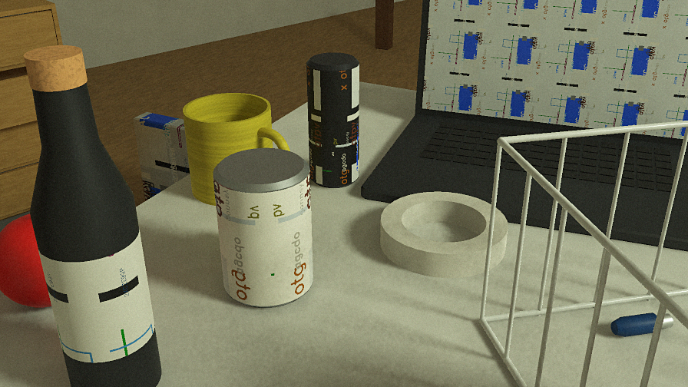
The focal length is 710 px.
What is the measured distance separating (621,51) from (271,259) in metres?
0.500

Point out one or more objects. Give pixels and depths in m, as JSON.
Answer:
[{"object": "can", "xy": [264, 226], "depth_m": 0.524}, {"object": "laptop", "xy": [550, 89], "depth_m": 0.842}]

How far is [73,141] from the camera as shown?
0.395 m

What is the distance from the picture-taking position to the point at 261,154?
0.559 m

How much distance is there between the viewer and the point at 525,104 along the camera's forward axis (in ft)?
2.815

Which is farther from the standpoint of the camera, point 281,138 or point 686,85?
point 686,85

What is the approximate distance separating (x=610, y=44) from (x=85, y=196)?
0.626 metres

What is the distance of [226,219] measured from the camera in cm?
53.3

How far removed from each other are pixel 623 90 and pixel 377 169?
0.305 meters

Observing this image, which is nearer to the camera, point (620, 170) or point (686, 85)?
point (620, 170)

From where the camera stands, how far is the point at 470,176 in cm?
74.5

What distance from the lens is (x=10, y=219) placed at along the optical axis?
2001mm

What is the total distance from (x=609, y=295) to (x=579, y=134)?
0.164 meters

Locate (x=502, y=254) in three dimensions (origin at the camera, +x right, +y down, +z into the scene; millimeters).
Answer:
(139, 54, 622)

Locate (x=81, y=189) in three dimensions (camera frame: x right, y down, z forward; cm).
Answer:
(-14.9, -0.2, 40.1)

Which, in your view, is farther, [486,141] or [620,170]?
[486,141]

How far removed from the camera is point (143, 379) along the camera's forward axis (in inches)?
18.51

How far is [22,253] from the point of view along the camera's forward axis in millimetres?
525
